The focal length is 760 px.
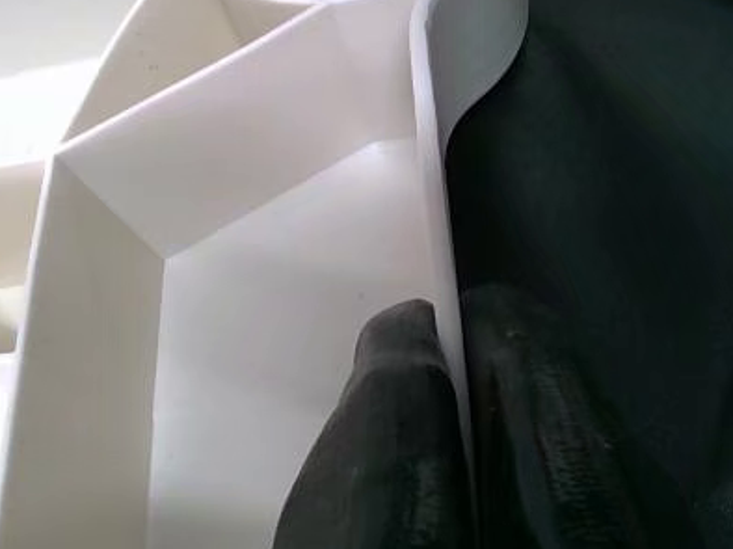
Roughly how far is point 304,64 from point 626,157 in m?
0.051

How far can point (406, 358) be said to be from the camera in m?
0.070

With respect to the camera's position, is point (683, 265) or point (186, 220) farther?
point (186, 220)

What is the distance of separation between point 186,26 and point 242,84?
25 millimetres

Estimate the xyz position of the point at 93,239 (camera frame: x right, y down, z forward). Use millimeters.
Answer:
(-45, -6, 127)

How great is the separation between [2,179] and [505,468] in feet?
0.329

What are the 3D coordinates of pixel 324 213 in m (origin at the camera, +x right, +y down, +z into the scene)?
(-0.007, -0.011, 0.134)

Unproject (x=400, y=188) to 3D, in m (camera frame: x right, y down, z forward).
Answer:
(0.006, -0.015, 0.132)

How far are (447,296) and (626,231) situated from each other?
38mm

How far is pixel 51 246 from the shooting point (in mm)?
118

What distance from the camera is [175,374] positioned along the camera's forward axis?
130 mm

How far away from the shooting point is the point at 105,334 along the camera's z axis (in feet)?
0.406

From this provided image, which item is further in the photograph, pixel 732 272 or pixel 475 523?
pixel 732 272

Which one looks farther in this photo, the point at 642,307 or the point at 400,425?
the point at 642,307

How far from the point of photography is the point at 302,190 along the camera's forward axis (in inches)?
5.38

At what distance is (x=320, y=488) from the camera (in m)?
0.063

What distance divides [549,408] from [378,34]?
7.4 cm

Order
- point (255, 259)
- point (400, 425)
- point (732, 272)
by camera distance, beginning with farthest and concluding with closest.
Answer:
point (255, 259), point (732, 272), point (400, 425)

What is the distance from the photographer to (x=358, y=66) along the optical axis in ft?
0.401

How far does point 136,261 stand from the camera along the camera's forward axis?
5.31 inches

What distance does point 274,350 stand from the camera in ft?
0.415

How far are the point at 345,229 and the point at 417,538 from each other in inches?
3.25

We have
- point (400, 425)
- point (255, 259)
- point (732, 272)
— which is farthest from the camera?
point (255, 259)
